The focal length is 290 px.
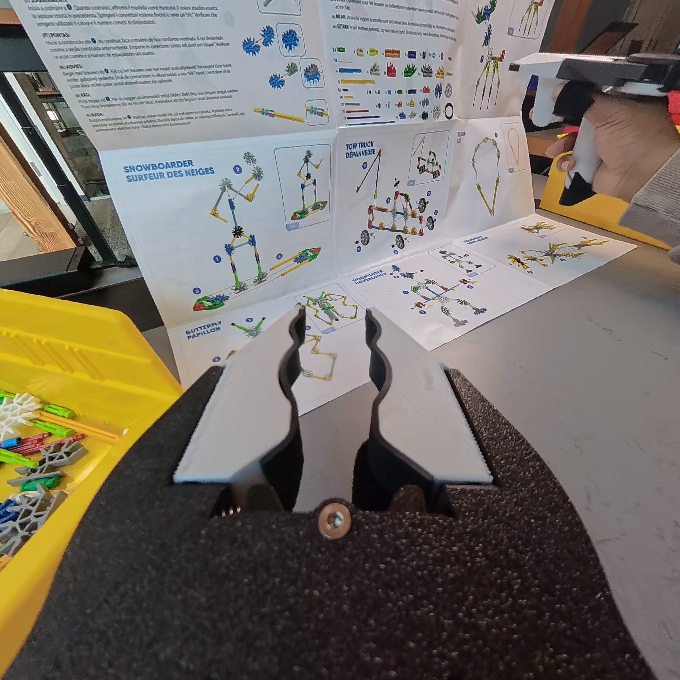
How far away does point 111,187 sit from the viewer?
215 mm

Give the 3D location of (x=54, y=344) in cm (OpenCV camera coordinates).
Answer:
(-15.7, 0.2, 15.7)

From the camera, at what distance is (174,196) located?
230 mm

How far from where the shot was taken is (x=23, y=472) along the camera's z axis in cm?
17.3

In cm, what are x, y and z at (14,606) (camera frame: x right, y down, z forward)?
(-11.3, 9.2, 9.9)

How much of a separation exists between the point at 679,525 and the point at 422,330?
0.627 ft

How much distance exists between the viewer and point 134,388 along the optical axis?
163 mm

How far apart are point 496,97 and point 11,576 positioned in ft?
1.967

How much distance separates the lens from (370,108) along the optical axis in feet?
0.876

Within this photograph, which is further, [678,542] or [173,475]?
[678,542]

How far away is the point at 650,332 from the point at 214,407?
14.56 inches

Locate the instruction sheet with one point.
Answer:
(228, 206)

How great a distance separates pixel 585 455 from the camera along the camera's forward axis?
182mm

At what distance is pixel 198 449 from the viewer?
69mm

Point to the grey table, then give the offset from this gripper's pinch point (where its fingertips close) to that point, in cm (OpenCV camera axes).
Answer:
(551, 404), offset (15.5, 6.2, 5.6)

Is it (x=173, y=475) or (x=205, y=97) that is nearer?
(x=173, y=475)

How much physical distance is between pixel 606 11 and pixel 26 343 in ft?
17.897

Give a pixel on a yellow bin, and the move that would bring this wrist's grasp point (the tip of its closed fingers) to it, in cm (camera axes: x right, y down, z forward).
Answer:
(73, 349), offset (-14.3, 2.0, 0.1)

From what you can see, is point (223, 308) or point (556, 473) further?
point (223, 308)

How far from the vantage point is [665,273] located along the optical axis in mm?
333
